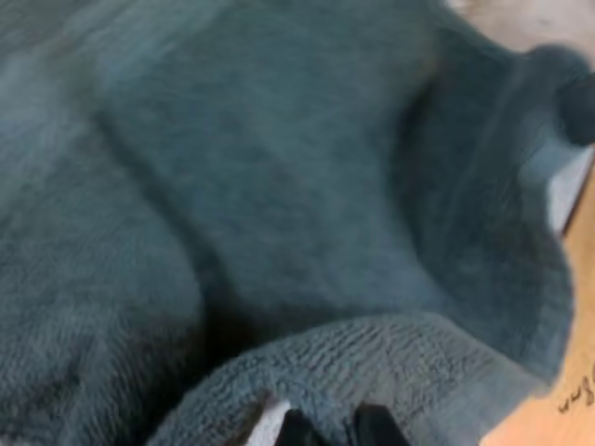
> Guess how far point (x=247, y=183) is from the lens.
The depth of point (x=247, y=183) is 13.9 centimetres.
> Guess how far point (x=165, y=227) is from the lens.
The depth of point (x=165, y=227) is 13.0 centimetres.
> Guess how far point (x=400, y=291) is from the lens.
The depth of point (x=400, y=291) is 14.9 centimetres.
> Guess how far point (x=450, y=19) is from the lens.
The depth of point (x=450, y=19) is 17.3 centimetres.
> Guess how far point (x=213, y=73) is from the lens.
The depth of point (x=213, y=73) is 13.9 centimetres.
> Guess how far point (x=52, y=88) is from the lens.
The depth of point (x=52, y=88) is 12.0 centimetres.
